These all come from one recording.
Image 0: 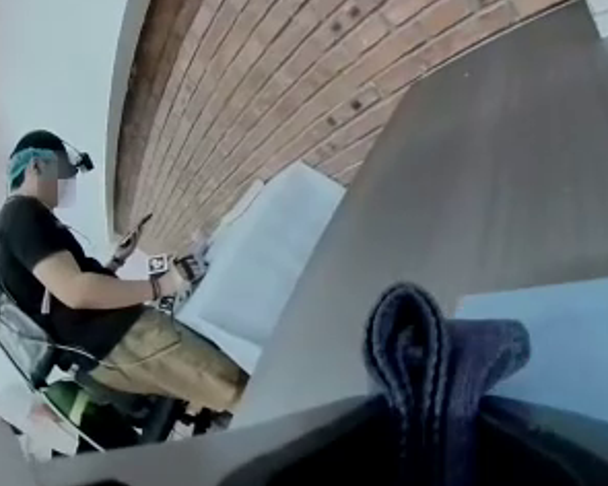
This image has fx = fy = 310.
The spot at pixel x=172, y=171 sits 167.1 cm from the camera.
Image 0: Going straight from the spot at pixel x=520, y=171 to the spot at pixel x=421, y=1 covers 51.9 cm.
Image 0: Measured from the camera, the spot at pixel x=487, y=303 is 16.4 cm away.
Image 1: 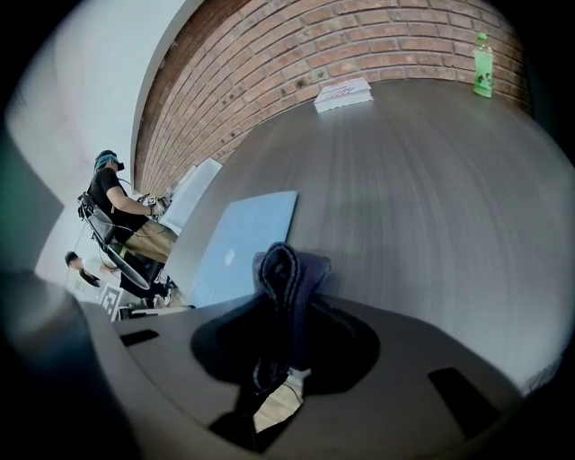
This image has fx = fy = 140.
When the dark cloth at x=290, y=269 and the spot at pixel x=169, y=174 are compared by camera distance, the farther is the spot at pixel x=169, y=174.
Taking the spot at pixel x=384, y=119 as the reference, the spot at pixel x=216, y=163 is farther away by 76.5 cm.
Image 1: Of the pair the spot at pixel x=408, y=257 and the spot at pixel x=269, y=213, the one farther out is the spot at pixel x=269, y=213.
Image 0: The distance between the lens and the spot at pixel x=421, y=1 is 50.0 cm.
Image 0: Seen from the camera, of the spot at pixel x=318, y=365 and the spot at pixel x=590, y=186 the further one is the spot at pixel x=318, y=365.
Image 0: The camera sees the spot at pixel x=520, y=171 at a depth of 20.8 cm.
